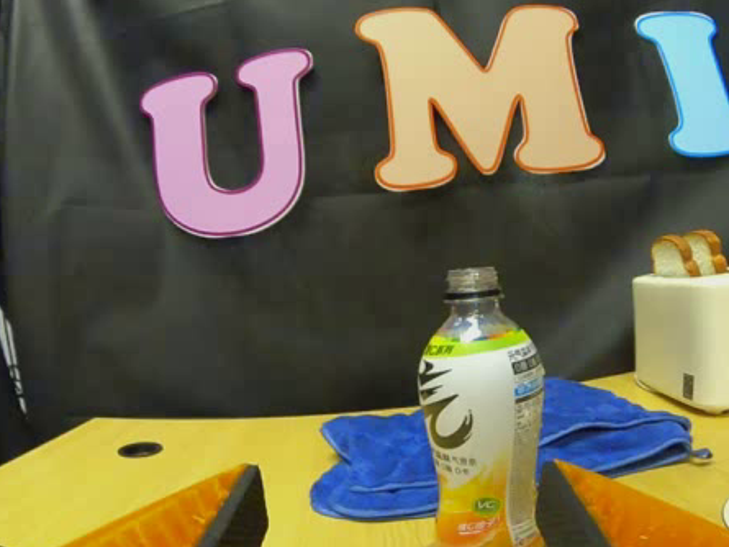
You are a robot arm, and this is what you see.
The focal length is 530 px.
**Question:** What's the camera depth reading for the surface at <159, 56>?
A. 772mm
B. 464mm
**Answer:** A. 772mm

**Question:** Give the 3D distance separating the surface at <359, 397> and the surface at <646, 542>.
A. 691mm
B. 1143mm
**Answer:** A. 691mm

**Question:** Which is farther out, the surface at <359, 397> or the surface at <646, 542>?
A. the surface at <646, 542>
B. the surface at <359, 397>
**Answer:** B. the surface at <359, 397>

**Question:** I'd like the distance from the camera to the surface at <498, 167>.
A. 406mm
B. 734mm
C. 1326mm
D. 225mm
**Answer:** B. 734mm

**Question:** Depth reading at the surface at <564, 311>?
A. 730mm
B. 382mm
**Answer:** A. 730mm

**Question:** What distance separates the surface at <133, 287> from the camera?
A. 528mm
B. 753mm
**Answer:** B. 753mm

**Question:** Estimate depth: the surface at <716, 177>.
A. 162mm
B. 337mm
C. 701mm
**Answer:** C. 701mm

